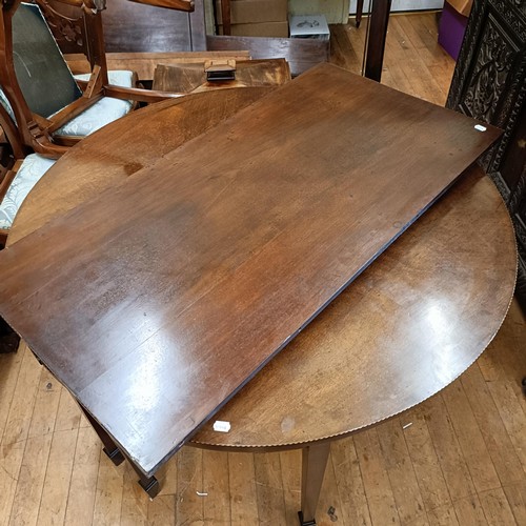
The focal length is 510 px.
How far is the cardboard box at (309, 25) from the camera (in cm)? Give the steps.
Endpoints: (288, 27), (328, 27)
Actual span ≈ 26.1 cm
Apparent span = 328 - 288 = 40 px
Depth = focal length × actual span / apparent span = 510 × 26.1 / 40 = 332.8 cm
